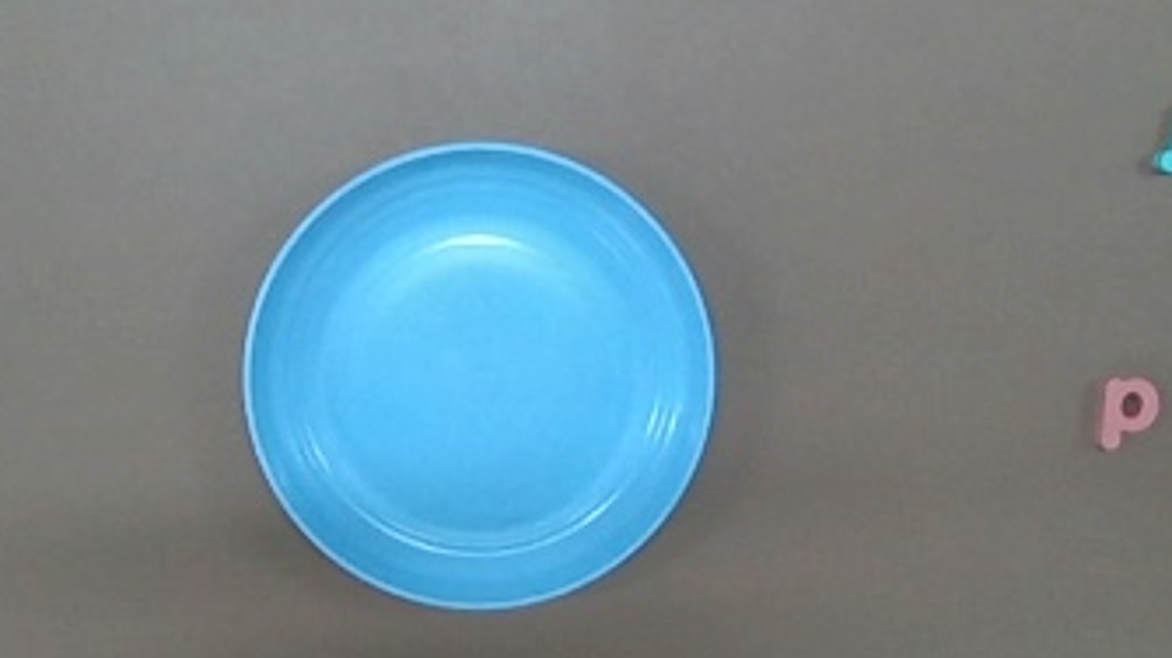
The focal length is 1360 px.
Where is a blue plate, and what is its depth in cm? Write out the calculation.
Location: (474, 341)
Endpoints: (246, 376), (711, 376)
Size in pixels = 711 - 246 = 465 px
Real size ≈ 19.5 cm
Distance = focal length × real size / size in pixels = 1360 × 19.5 / 465 = 57.0 cm
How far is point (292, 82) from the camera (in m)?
0.575
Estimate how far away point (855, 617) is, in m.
0.613
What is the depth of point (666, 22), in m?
0.578
